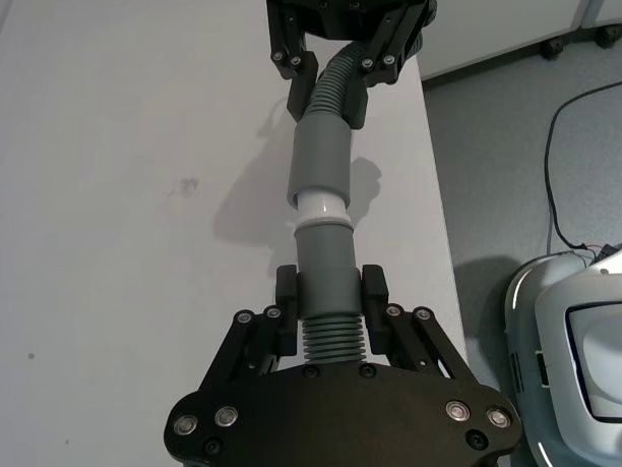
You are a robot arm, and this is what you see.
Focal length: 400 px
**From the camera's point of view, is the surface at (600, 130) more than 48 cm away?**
Yes.

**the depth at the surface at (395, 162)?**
Roughly 28.1 cm.

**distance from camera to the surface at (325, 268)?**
Roughly 16.9 cm.

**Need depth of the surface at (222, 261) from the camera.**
Roughly 28.7 cm.

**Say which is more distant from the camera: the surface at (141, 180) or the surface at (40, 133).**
The surface at (40, 133).

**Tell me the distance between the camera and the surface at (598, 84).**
Roughly 92.0 cm.

